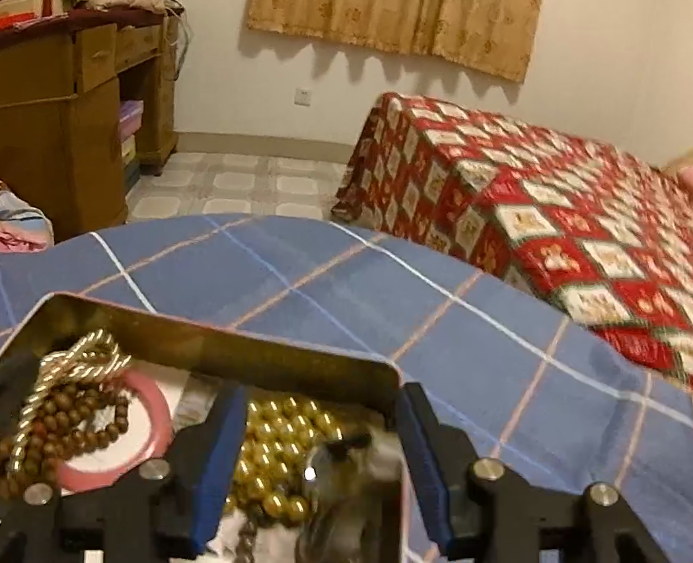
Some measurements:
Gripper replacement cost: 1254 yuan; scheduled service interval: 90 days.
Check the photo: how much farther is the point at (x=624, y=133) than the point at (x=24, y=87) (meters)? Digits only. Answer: 1.58
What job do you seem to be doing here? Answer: Picking up or sorting jewellery
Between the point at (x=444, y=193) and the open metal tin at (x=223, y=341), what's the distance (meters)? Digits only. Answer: 0.64
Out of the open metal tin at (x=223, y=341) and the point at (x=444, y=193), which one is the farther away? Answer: point at (x=444, y=193)
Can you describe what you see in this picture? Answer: A room with a wooden desk and a red patterned cover in the background, and in front of my gripper a metal tin of beads and jewellery on a blue checked cloth.
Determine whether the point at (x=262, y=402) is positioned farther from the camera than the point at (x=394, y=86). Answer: No.
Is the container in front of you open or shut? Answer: Open
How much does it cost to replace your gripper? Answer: 1254 yuan
